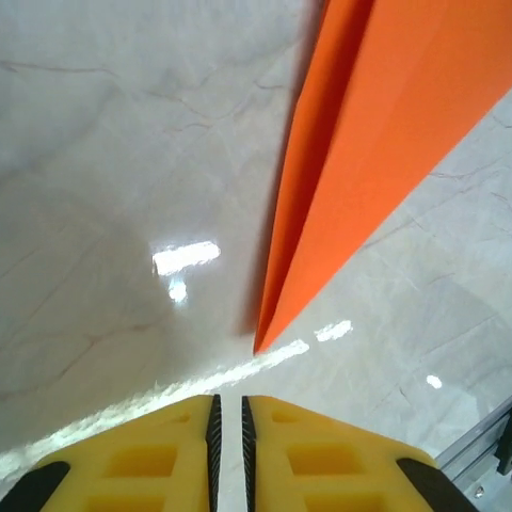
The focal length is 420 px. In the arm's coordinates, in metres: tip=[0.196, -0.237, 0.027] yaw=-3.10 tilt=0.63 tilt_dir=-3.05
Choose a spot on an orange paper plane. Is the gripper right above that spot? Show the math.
Orange paper plane: pixel (372, 140)
Where the gripper would land: (194, 378)
Error right in the image ≈ 0.053 m
Error up in the image ≈ 0.053 m
Image right, in the arm's axes = (cos(yaw), sin(yaw)) = (cos(-3.10), sin(-3.10)) = (-0.999, -0.042)
Image up, in the arm's axes = (-sin(yaw), cos(yaw)) = (0.042, -0.999)
Move = error right * image right + error up * image up = 0.053 * (-0.999, -0.042) + 0.053 * (0.042, -0.999) = (-0.051, -0.055) m
Target = tip + move = (0.196, -0.237) + (-0.051, -0.055) = (0.145, -0.292) m
Distance to move = sqrt((-0.051)^2 + (-0.055)^2) = 0.075 m
Lined up (within 0.02 m)? 0.075 >= 0.02, so no
